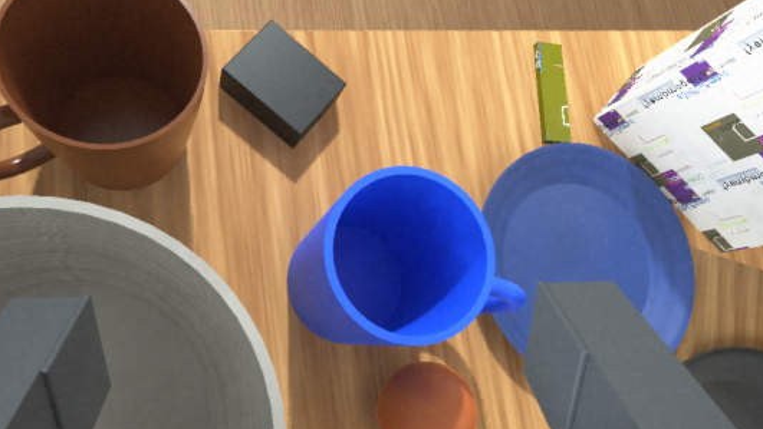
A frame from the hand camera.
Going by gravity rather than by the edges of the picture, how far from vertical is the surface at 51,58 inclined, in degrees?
6
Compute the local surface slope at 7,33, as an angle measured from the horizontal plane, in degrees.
88
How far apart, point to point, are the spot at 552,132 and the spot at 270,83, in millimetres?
209
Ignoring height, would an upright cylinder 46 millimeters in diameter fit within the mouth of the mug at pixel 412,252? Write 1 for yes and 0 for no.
1
